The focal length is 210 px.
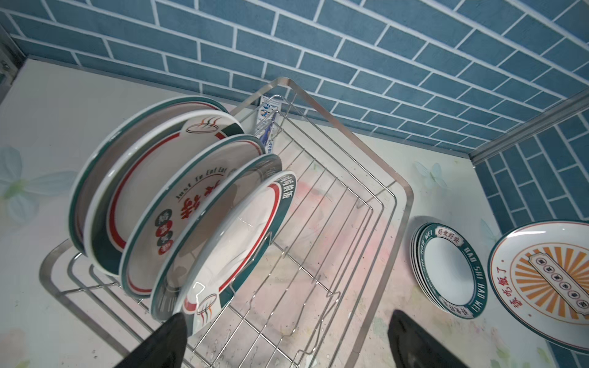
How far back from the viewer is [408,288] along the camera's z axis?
0.424 meters

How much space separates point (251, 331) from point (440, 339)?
0.377 metres

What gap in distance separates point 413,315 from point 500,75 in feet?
1.668

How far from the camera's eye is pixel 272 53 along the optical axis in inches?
15.31

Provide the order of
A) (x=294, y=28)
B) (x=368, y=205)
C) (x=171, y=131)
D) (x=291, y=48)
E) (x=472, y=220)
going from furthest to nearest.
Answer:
1. (x=472, y=220)
2. (x=368, y=205)
3. (x=291, y=48)
4. (x=294, y=28)
5. (x=171, y=131)

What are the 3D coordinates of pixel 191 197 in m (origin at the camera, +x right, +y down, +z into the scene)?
(-0.097, -0.004, 0.211)

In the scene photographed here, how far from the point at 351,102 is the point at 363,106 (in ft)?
0.117

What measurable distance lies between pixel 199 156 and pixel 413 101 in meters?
0.543

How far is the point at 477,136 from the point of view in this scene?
0.627 metres

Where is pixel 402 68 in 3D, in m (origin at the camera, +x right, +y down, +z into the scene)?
(0.237, -0.253, 0.421)

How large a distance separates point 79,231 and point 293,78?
419mm

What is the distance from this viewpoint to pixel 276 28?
349 mm

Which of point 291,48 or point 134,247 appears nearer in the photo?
point 134,247

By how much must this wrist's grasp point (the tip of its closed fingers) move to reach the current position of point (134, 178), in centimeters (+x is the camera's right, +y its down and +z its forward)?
(-12.8, -6.9, 8.2)

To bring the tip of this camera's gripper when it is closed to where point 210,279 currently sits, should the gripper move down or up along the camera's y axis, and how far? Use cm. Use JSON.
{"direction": "down", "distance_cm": 3.6}

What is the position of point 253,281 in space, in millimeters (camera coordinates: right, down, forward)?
(-53, 122, 336)

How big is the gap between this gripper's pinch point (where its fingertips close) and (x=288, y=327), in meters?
0.271

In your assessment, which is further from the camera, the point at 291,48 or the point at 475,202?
the point at 475,202

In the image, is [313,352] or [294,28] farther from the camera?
[294,28]

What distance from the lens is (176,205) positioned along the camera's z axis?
0.628ft

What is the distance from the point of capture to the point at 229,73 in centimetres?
42.0

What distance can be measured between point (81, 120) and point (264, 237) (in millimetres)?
354

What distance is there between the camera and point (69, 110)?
342mm

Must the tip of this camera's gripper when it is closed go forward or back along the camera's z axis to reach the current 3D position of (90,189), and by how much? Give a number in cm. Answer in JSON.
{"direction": "forward", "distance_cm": 5.9}

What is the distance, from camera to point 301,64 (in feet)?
1.346

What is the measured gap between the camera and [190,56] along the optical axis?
38.9 centimetres

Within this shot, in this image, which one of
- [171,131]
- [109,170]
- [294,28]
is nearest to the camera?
[109,170]
